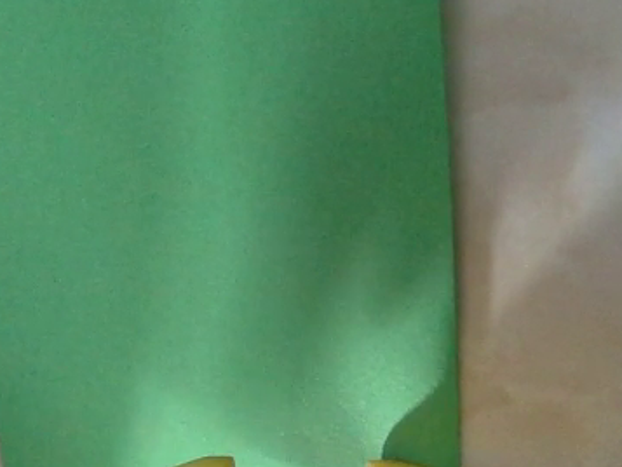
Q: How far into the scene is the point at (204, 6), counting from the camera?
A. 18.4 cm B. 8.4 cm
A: B
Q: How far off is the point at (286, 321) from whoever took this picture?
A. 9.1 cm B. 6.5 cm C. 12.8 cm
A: A
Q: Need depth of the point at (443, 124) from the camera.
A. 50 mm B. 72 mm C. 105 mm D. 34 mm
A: B
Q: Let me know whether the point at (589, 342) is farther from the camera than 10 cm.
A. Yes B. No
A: B
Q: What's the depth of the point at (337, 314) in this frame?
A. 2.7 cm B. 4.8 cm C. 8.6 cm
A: C
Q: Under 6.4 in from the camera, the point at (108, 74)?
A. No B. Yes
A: B
